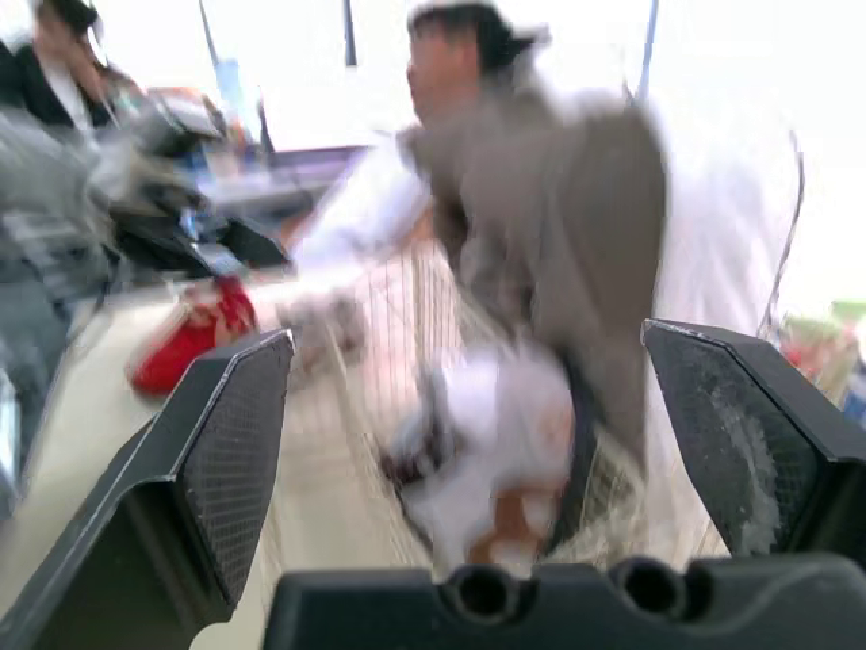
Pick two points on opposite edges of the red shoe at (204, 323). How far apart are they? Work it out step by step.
Actual size: about 15.2 cm
Edges: (130, 378), (246, 293)
Size in pixels = sqrt((246 - 130)^2 + (378 - 293)^2) = 144 px
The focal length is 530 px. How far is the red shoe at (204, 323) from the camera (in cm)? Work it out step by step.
Depth = focal length * actual size / size in pixels = 530 * 15.2 / 144 = 55.9 cm
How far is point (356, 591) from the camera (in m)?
0.05
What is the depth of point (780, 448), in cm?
6.5
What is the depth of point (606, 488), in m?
0.19
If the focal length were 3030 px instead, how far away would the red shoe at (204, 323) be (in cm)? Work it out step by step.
Depth = focal length * actual size / size in pixels = 3030 * 15.2 / 144 = 319.8 cm
